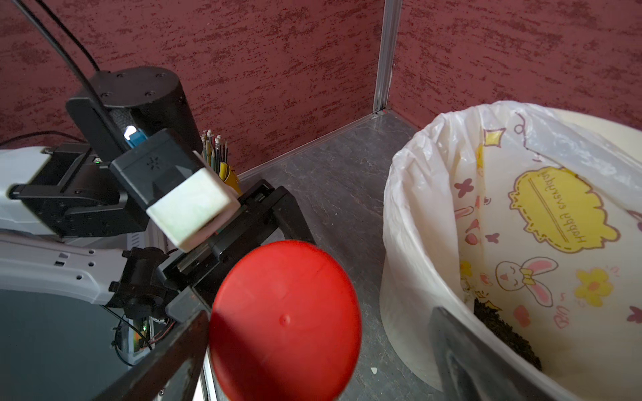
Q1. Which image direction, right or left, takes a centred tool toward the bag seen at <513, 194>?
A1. right

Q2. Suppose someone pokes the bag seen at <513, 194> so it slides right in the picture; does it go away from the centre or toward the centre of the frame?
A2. away from the centre

